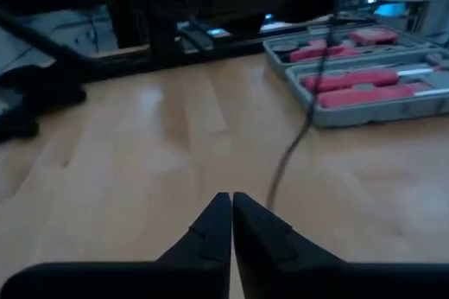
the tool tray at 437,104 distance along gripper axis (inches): 7
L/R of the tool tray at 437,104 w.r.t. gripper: right
